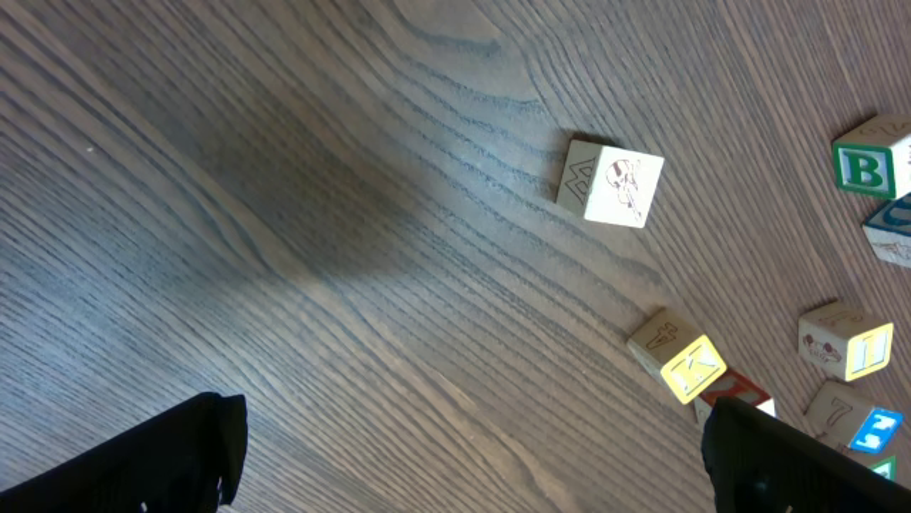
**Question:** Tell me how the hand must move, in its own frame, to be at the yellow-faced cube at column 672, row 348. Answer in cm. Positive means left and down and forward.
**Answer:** (-10.8, 6.9, 11.5)

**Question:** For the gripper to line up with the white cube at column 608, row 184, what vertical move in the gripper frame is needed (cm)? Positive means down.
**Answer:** -1.6

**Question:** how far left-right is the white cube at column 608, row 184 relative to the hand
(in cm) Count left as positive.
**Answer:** -6.2

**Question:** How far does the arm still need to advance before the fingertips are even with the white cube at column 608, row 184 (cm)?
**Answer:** 11.0

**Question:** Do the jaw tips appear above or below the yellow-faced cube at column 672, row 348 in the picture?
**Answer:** Below

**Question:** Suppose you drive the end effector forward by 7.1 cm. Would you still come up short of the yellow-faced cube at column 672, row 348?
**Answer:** Yes

